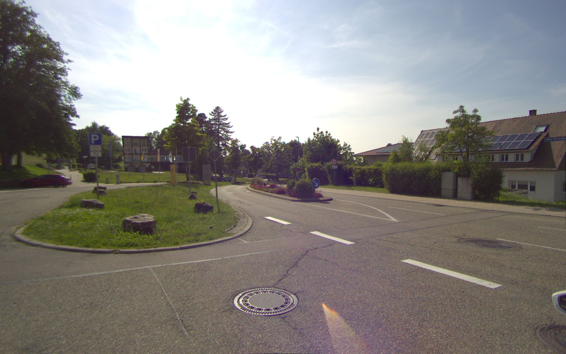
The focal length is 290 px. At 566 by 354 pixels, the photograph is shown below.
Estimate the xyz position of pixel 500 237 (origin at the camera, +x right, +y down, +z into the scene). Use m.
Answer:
(5.24, 1.37, 7.07)

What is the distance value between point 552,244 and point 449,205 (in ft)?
24.4

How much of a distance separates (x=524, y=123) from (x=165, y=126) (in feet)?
144

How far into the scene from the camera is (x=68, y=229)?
647 cm

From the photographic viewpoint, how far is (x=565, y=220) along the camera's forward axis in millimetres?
9653

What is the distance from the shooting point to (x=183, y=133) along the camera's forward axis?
117 ft

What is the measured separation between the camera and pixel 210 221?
836cm

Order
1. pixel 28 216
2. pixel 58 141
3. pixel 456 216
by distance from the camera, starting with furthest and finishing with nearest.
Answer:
pixel 58 141 > pixel 456 216 > pixel 28 216

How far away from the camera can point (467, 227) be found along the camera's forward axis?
8321 mm

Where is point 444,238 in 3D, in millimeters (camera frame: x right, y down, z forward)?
(3797, 1355, 6898)

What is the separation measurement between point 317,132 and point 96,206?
3908 cm

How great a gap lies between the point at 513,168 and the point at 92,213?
41284mm

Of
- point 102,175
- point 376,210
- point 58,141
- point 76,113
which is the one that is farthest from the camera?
point 102,175

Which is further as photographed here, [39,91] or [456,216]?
[39,91]

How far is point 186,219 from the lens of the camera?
8.52 metres

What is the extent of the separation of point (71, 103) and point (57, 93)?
339cm

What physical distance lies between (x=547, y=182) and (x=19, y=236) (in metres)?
42.0

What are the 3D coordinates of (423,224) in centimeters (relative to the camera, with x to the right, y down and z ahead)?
(429, 133, 898)

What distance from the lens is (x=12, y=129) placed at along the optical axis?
3372cm

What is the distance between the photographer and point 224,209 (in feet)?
33.3

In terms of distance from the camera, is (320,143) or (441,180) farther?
(320,143)

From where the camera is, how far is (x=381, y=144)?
7512cm

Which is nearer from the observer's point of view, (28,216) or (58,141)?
(28,216)
